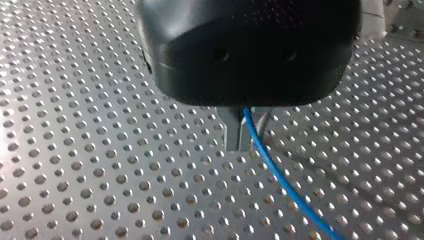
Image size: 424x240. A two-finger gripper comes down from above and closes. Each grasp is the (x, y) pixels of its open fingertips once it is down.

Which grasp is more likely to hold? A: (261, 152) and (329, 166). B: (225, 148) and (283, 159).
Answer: B

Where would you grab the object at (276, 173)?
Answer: [[233, 146], [359, 172]]

